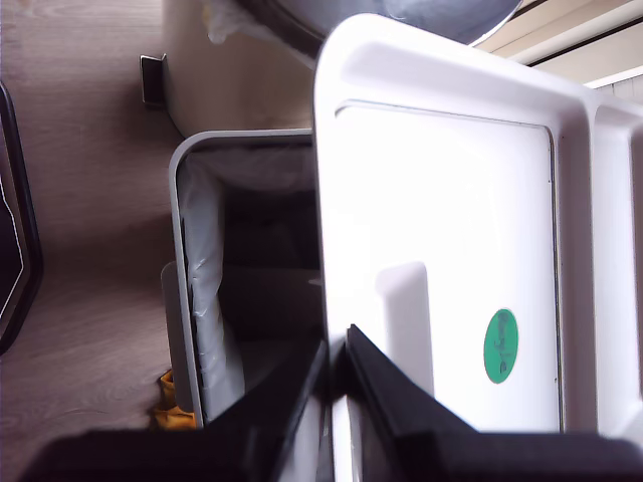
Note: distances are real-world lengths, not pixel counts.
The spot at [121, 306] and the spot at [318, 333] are 32.9 in apart.
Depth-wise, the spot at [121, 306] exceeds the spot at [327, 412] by 29.1 in.
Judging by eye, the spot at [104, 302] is 33.4 in from the camera.
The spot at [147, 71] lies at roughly 33.0 in from the camera.
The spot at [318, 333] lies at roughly 4.8 in from the camera.
